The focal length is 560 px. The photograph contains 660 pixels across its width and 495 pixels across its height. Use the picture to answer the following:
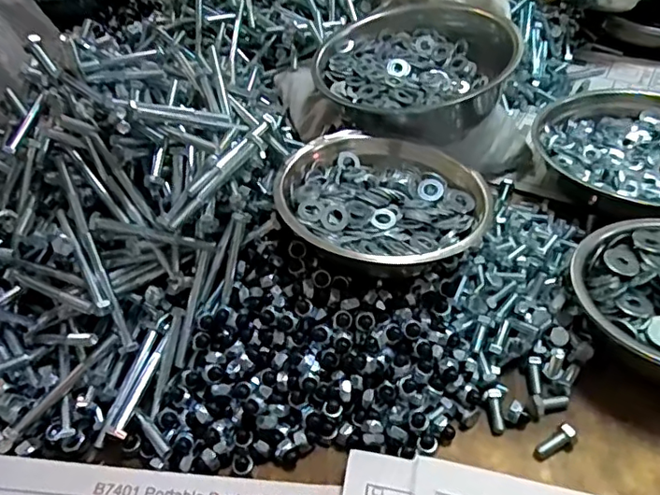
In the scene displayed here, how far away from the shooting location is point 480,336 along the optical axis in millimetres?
467

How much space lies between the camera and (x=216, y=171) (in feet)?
1.540

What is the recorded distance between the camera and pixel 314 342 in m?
0.458

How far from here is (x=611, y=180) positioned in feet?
1.943

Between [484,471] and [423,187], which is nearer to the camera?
[484,471]

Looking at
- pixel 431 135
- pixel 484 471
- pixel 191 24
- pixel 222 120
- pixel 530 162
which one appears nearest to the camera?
pixel 484 471

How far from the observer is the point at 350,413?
44.3 centimetres

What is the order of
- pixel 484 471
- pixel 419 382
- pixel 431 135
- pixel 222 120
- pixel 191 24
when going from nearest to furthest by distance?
pixel 484 471, pixel 419 382, pixel 222 120, pixel 431 135, pixel 191 24

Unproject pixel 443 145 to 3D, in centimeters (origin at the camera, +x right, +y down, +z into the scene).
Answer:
(12.4, -11.1, 61.2)

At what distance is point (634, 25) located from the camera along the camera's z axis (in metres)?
0.868

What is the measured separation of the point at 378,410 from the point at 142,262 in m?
0.236

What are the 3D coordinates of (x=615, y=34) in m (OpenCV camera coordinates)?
(0.455, -0.340, 0.896)

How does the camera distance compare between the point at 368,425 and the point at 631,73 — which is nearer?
the point at 368,425

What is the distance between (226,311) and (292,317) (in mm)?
60

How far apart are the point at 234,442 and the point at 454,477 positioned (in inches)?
6.55

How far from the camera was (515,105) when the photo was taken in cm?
79.0

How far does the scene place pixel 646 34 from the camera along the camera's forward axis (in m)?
0.868

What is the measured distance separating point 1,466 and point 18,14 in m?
0.550

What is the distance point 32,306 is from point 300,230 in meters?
0.261

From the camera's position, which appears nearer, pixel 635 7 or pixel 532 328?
pixel 532 328

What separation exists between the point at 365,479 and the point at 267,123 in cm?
30.6

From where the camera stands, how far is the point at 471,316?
48.1 cm

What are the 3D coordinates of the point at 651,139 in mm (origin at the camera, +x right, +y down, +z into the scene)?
(375, -126, 657)
